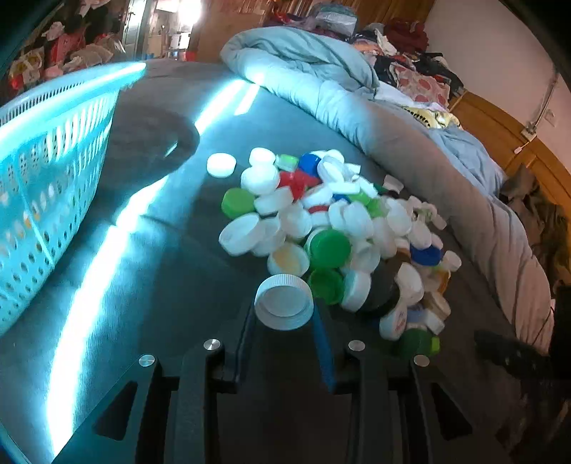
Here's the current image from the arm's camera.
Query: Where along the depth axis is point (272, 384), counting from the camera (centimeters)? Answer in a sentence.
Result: Measured from the camera, point (272, 384) is 10.8 cm away.
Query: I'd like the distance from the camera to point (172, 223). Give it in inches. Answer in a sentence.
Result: The distance from the camera to point (172, 223) is 5.9 in.
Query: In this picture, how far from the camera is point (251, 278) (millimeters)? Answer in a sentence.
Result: Relative to the camera, point (251, 278) sits at a depth of 144 mm.
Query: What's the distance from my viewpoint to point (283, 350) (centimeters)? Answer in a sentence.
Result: Along the camera's viewing axis, point (283, 350) is 12.3 cm out.
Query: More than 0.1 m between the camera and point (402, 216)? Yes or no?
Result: yes
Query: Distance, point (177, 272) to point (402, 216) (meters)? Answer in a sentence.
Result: Going straight from point (177, 272) to point (402, 216) covers 0.214 m.
